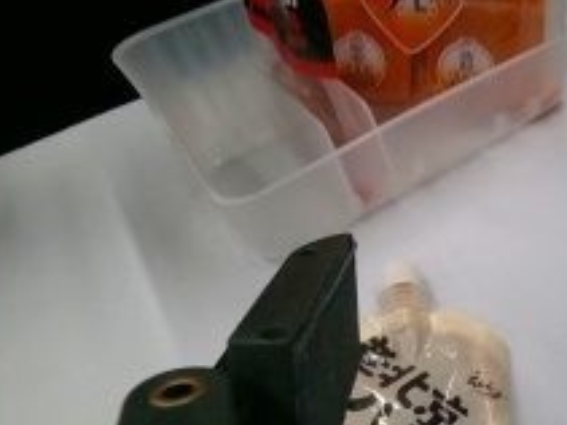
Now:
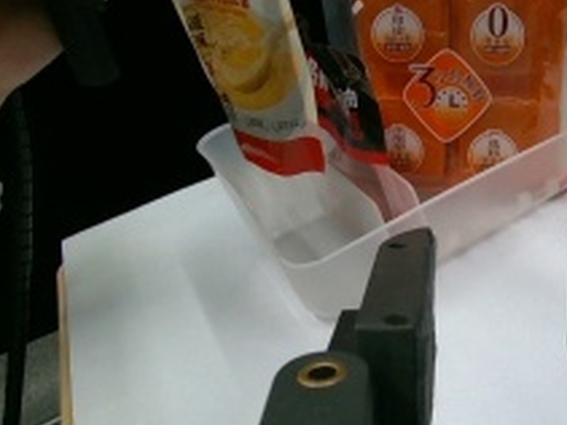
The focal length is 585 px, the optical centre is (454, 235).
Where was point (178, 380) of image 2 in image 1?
[104, 330]
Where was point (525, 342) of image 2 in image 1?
[498, 289]
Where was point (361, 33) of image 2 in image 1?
out of view
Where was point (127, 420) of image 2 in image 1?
[44, 377]
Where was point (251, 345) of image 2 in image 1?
[187, 290]
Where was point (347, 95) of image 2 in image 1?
out of view
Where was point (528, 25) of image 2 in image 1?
out of view
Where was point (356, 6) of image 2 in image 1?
out of view
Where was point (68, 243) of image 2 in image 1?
out of view
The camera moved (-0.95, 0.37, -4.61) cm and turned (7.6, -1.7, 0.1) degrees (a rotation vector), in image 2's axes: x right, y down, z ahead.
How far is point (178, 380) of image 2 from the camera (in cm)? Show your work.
In image 1: (104, 330)
Lens distortion: small
With the camera's turn undone = (104, 330) rotated by (-7.6, 1.7, -0.1) degrees = (117, 410)
Shift in x = 117 − 178 = -61 px
Pixels from centre = 117 − 454 = -337 px
Depth = (focal length × move right − pixels from centre × move ahead) / shift = (585 × (-0.95) − (-337) × (-4.61)) / (-61) = (-555.75 − 1553.57) / (-61) = -2109.32 / (-61) = 34.6 cm
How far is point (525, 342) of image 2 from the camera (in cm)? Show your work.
In image 1: (498, 289)
Lens distortion: small
With the camera's turn undone = (498, 289) rotated by (-7.6, 1.7, -0.1) degrees = (517, 369)
Shift in y = 369 − 342 = 27 px
Pixels from centre = 369 − 235 = 134 px
Depth = (focal length × move down − pixels from centre × move ahead) / shift = (585 × 0.37 − 134 × (-4.61)) / 27 = (216.45 − (-617.74)) / 27 = 834.19 / 27 = 30.9 cm
